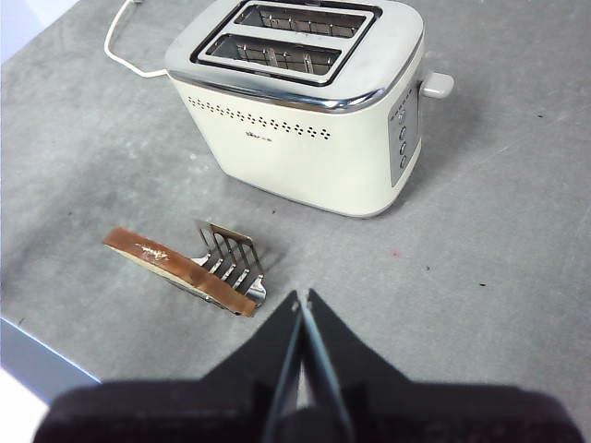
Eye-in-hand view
What distance along the pointing axis separates the jaws from the toaster seen at (x=300, y=92)?
about 25.9 centimeters
Before approaching the toaster seen at (x=300, y=92), how far must I move horizontally and vertically to be lined up?
0.2 centimeters to the left; 4.5 centimeters up
